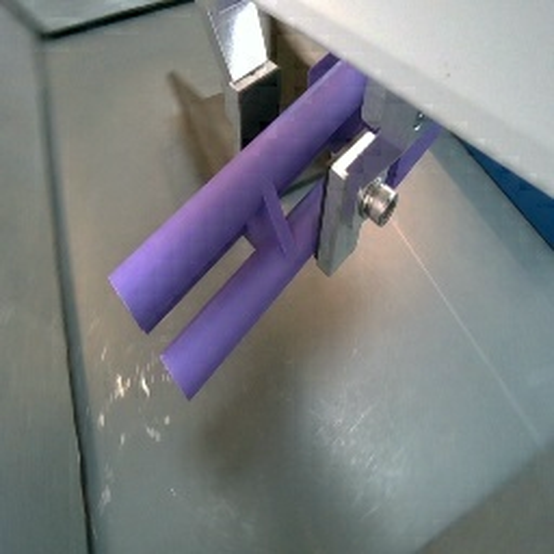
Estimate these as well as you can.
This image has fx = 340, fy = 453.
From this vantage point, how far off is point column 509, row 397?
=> Approx. 21.2 cm.
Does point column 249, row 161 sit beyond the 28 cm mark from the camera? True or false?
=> False.
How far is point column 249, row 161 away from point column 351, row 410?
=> Approx. 14.1 cm.
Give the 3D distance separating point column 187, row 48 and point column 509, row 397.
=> Approx. 39.8 cm.
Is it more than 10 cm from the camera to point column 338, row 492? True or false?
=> True.
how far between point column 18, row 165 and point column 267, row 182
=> Approx. 25.5 cm.
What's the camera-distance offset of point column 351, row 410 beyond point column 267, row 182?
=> Approx. 8.8 cm.
